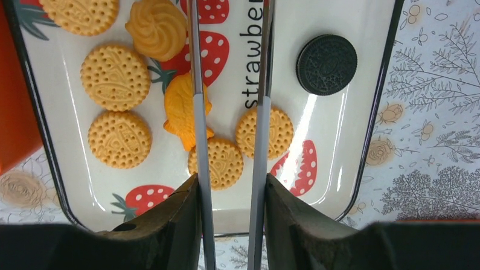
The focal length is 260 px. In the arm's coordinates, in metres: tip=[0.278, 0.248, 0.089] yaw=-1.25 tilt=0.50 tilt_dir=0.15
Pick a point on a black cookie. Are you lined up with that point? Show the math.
Black cookie: pixel (327, 56)
Spot straight below the gripper: (225, 133)
Offset right in the image ≈ 0.077 m
Offset up in the image ≈ 0.062 m
Image right, in the arm's axes = (cos(yaw), sin(yaw)) = (cos(-1.25), sin(-1.25)) = (0.315, -0.949)
Image up, in the arm's axes = (-sin(yaw), cos(yaw)) = (0.949, 0.315)
Move = offset right × image right + offset up × image up = 0.077 × (0.315, -0.949) + 0.062 × (0.949, 0.315) = (0.083, -0.054) m
Goal = tip + move = (0.278, 0.248) + (0.083, -0.054) = (0.361, 0.194) m
Length of the move = √(0.083² + (-0.054)²) = 0.099 m
Lined up (within 0.02 m)? 0.099 ≥ 0.02, so no
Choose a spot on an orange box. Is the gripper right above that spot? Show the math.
Orange box: pixel (9, 140)
Spot straight below the gripper: (225, 133)
Offset right in the image ≈ -0.146 m
Offset up in the image ≈ 0.013 m (as if seen from straight overhead; perspective puts the point's pixel below the landing spot)
Image right, in the arm's axes = (cos(yaw), sin(yaw)) = (cos(-1.25), sin(-1.25)) = (0.315, -0.949)
Image up, in the arm's axes = (-sin(yaw), cos(yaw)) = (0.949, 0.315)
Move = offset right × image right + offset up × image up = -0.146 × (0.315, -0.949) + 0.013 × (0.949, 0.315) = (-0.034, 0.143) m
Goal = tip + move = (0.278, 0.248) + (-0.034, 0.143) = (0.244, 0.391) m
Length of the move = √((-0.034)² + 0.143²) = 0.147 m
Lined up (within 0.02 m)? 0.147 ≥ 0.02, so no
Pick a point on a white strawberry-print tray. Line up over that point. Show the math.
White strawberry-print tray: pixel (107, 194)
Spot straight below the gripper: (225, 133)
Offset right in the image ≈ -0.109 m
Offset up in the image ≈ -0.056 m
Image right, in the arm's axes = (cos(yaw), sin(yaw)) = (cos(-1.25), sin(-1.25)) = (0.315, -0.949)
Image up, in the arm's axes = (-sin(yaw), cos(yaw)) = (0.949, 0.315)
Move = offset right × image right + offset up × image up = -0.109 × (0.315, -0.949) + (-0.056) × (0.949, 0.315) = (-0.087, 0.086) m
Goal = tip + move = (0.278, 0.248) + (-0.087, 0.086) = (0.191, 0.334) m
Length of the move = √((-0.087)² + 0.086²) = 0.122 m
Lined up before the move (within 0.02 m)? 0.122 ≥ 0.02, so no
